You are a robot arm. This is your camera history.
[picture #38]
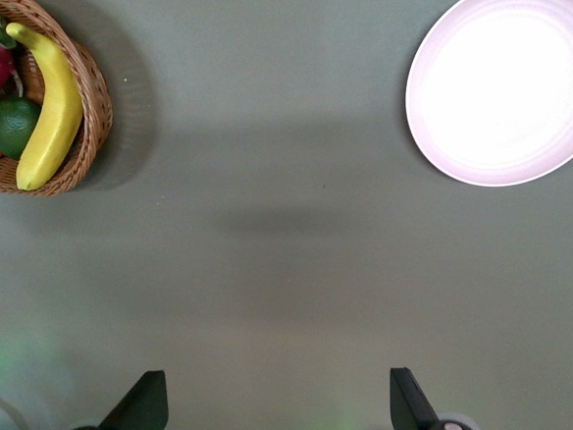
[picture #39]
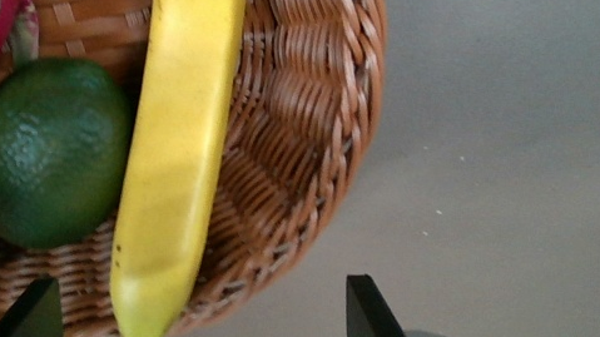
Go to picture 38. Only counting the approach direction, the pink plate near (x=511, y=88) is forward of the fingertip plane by 24.7 centimeters.
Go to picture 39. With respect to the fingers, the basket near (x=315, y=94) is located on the right.
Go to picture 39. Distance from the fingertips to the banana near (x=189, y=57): 8.2 centimeters.
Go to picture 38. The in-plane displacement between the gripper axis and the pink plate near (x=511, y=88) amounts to 22.9 centimeters right and 18.6 centimeters up.
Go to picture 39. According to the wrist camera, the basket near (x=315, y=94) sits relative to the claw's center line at 6.2 centimeters up.
